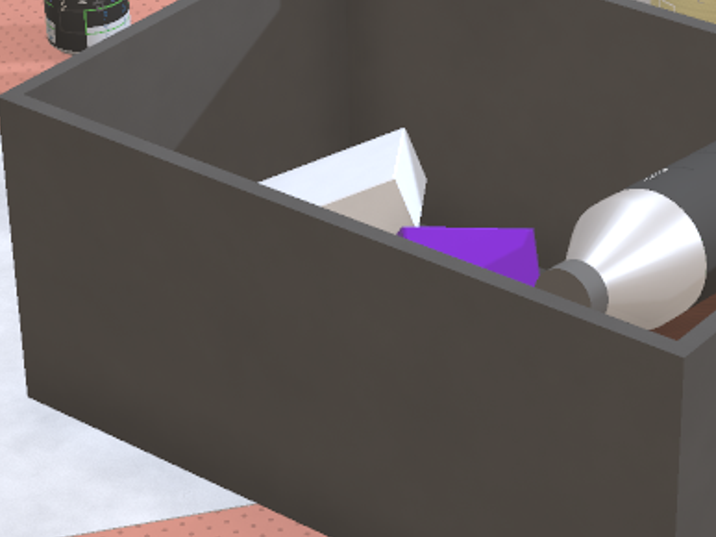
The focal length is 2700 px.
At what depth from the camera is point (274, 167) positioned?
1.45m

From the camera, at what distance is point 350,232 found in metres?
1.15

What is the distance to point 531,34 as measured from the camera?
4.522 feet

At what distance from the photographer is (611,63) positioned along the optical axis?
1353 millimetres

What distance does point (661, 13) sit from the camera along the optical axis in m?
1.32

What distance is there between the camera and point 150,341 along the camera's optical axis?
1270 mm

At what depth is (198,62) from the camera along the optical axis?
136.6 centimetres

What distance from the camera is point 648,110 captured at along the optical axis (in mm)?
1351

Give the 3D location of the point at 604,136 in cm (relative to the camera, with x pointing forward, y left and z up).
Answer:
(137.7, -12.5, 6.7)

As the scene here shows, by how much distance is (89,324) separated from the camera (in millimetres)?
1295
